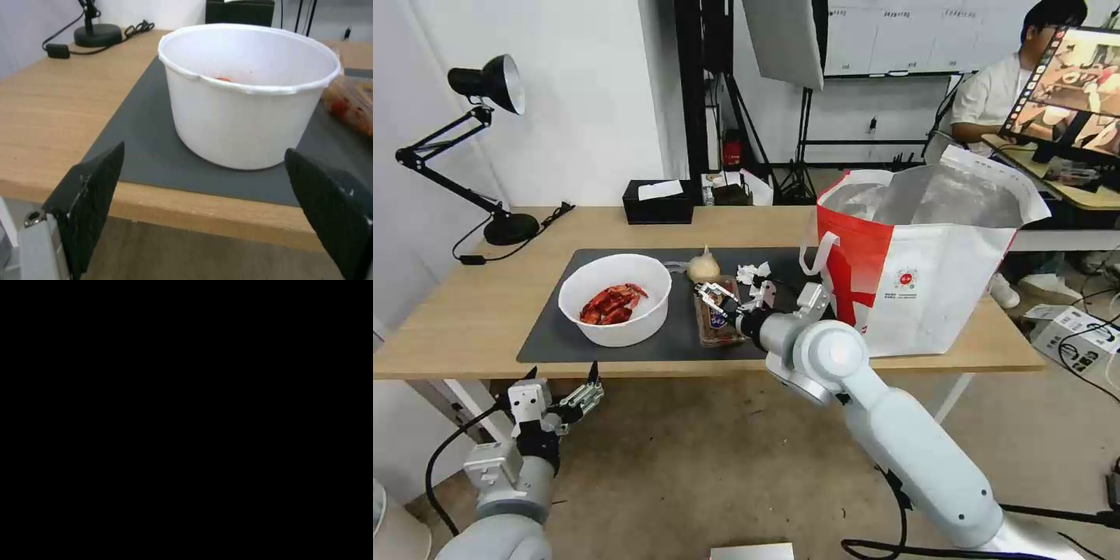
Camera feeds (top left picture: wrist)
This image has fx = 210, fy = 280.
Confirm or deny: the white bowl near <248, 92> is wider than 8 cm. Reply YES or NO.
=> YES.
